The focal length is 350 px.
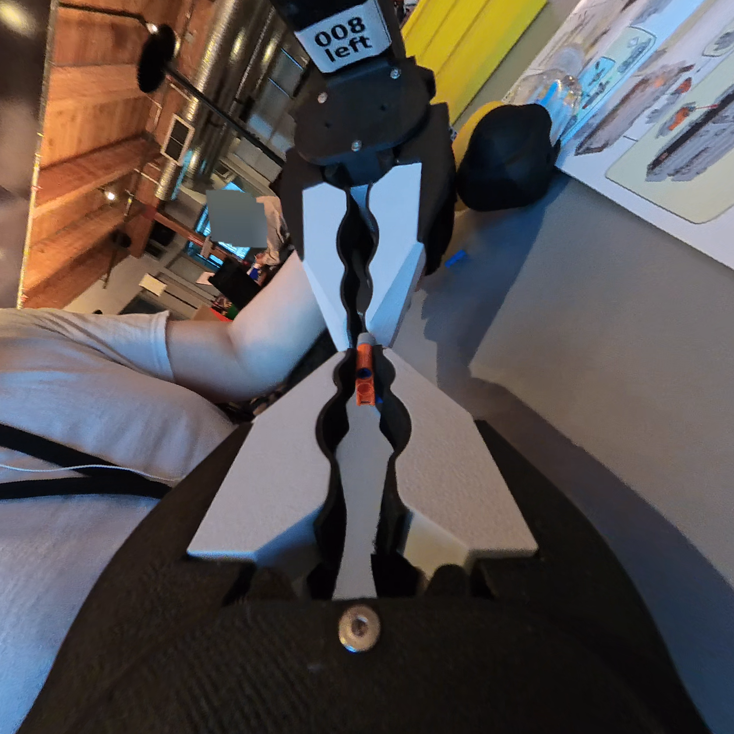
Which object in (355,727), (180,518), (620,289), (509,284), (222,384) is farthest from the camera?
(222,384)

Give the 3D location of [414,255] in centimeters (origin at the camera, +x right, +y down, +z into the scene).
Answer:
(2.1, -5.0, 16.1)

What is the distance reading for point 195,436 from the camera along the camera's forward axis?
34.3 centimetres

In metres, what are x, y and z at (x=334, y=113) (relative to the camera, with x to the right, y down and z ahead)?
(-0.017, -0.131, 0.189)

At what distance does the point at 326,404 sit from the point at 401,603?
58mm

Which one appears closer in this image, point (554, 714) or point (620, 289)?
point (554, 714)

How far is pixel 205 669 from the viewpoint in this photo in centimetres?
4.4

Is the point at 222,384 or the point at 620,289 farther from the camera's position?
the point at 222,384

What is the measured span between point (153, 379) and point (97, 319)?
0.322 feet

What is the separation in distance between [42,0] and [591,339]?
3438mm

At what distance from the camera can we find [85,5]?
3759mm

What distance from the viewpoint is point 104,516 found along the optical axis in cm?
26.1

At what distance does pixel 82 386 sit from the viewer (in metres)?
0.32

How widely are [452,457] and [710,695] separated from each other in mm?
70

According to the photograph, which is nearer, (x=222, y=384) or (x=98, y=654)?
(x=98, y=654)

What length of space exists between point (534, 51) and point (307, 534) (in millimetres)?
466

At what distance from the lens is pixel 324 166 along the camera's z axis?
19.2 cm

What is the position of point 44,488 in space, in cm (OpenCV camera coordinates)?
(-23.7, 8.9, 25.4)

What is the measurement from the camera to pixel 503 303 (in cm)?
19.2

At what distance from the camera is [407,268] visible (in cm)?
16.1

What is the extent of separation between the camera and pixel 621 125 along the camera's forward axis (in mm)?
177

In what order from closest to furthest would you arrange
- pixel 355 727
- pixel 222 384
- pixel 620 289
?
pixel 355 727, pixel 620 289, pixel 222 384

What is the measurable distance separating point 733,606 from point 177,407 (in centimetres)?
39.1
